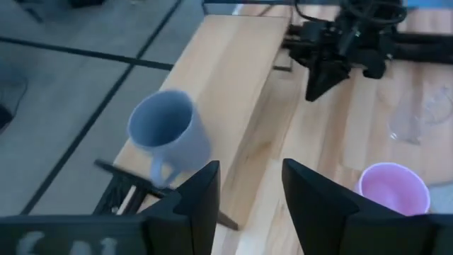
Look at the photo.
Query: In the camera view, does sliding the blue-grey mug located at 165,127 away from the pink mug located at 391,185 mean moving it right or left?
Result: Left
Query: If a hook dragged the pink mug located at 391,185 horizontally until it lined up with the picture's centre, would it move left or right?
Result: Left
